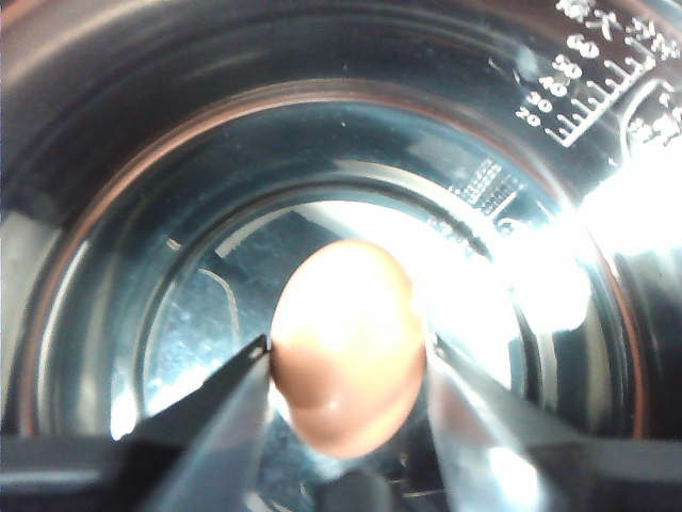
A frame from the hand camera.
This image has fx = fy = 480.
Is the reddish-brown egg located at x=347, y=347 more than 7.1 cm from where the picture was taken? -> Yes
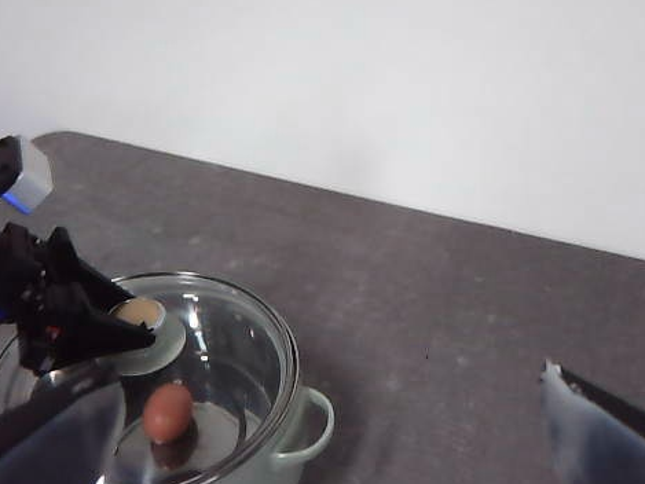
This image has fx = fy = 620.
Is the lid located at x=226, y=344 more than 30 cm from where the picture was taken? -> Yes
